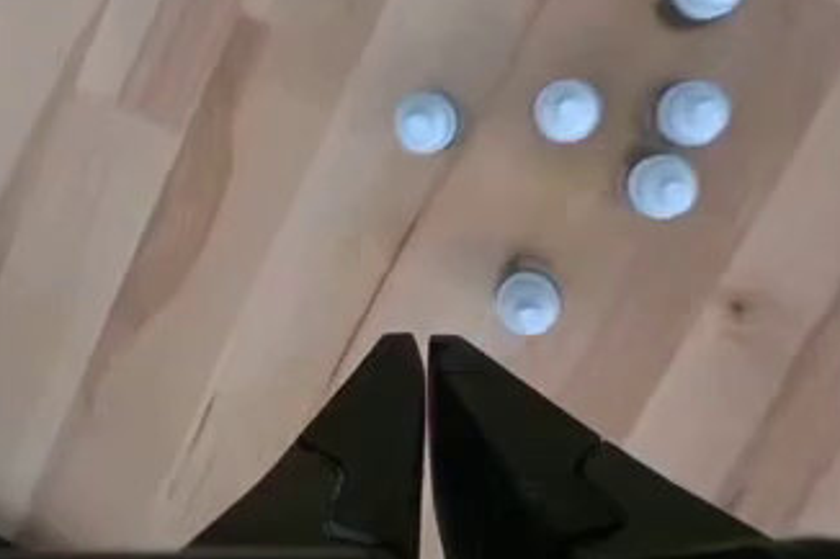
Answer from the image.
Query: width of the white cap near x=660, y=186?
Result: 1.8 cm
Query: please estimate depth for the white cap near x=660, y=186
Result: 22.5 cm
